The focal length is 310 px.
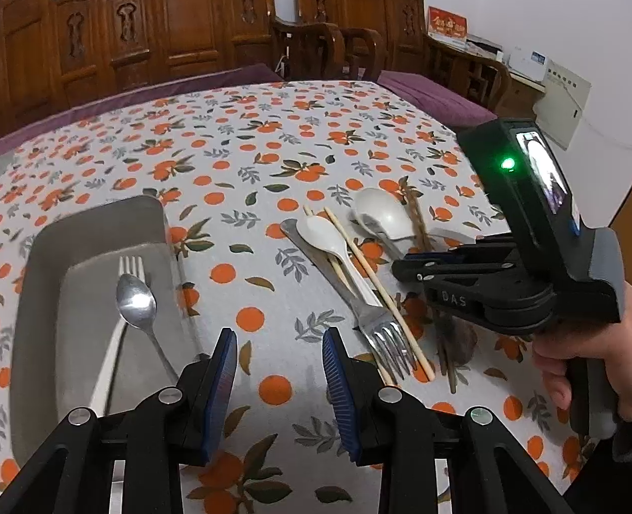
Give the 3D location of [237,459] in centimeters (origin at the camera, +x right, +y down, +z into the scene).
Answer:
(-4.3, 12.1, 15.2)

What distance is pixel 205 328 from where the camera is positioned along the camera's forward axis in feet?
0.69

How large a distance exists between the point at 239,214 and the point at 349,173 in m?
0.15

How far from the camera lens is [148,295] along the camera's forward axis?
20.0 cm

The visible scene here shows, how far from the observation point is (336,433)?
0.17 metres

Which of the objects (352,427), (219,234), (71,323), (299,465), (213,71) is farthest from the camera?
(213,71)

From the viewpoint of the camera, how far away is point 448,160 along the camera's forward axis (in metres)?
0.44

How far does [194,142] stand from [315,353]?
0.34 meters

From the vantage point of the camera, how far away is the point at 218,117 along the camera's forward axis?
1.497ft

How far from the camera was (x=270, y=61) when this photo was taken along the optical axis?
109.2cm

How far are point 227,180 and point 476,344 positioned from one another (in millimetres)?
301

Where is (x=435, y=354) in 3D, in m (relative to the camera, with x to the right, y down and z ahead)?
(0.092, 0.073, 0.216)

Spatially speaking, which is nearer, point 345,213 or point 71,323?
point 71,323

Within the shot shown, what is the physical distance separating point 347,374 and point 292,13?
1470mm

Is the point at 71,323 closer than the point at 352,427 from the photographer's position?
No

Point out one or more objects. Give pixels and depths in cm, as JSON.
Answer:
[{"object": "grey tray", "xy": [45, 280], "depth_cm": 18.2}]

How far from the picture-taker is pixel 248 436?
0.536ft

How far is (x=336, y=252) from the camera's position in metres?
0.25
